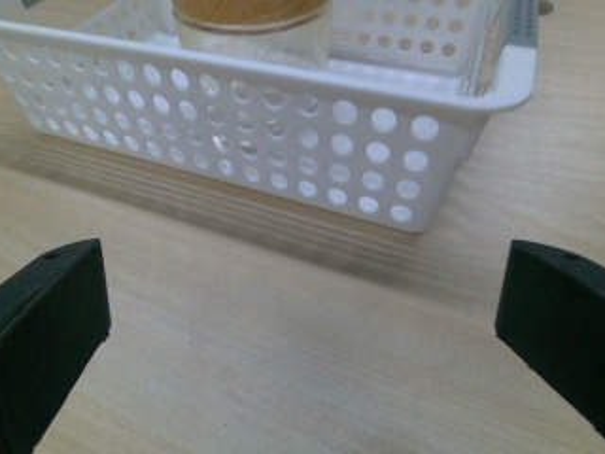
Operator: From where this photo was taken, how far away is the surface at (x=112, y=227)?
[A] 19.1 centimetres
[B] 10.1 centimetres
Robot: A
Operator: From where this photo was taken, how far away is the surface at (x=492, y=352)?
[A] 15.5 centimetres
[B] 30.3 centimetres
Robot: A
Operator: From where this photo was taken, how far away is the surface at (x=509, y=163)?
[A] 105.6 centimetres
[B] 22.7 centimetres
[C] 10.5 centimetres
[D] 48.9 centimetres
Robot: B
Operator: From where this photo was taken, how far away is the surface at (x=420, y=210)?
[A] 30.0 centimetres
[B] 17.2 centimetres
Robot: B
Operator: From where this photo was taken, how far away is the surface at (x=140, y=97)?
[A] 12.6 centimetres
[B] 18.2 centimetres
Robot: B
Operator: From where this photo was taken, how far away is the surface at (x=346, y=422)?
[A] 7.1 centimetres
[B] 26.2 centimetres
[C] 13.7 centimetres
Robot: C
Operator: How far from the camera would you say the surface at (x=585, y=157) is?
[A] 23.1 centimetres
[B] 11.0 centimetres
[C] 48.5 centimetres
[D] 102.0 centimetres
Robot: A
